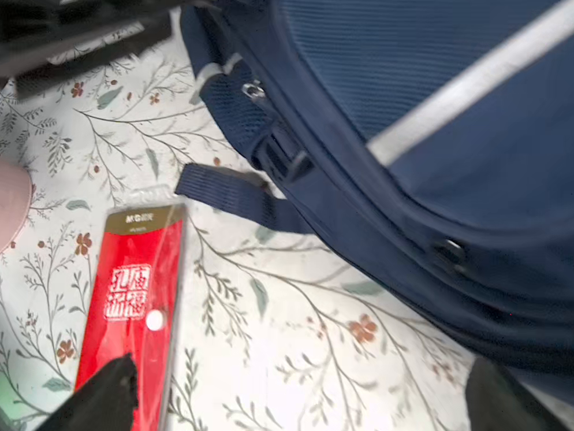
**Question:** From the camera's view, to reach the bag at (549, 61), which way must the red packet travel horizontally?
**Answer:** right

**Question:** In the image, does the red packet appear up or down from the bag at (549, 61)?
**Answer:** down

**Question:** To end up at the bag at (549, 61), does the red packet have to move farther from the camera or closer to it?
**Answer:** closer

